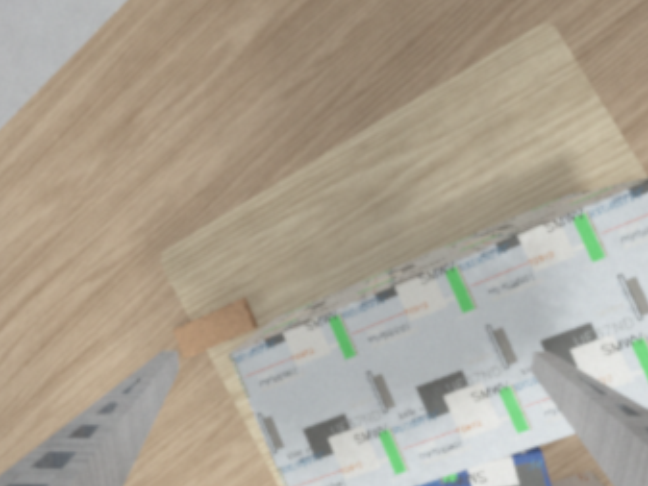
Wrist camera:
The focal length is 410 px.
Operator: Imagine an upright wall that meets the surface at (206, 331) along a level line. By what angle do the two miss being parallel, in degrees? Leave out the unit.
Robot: 90
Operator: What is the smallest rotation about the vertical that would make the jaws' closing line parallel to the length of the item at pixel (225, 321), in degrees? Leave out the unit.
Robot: 24
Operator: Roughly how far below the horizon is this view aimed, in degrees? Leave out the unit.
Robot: 82
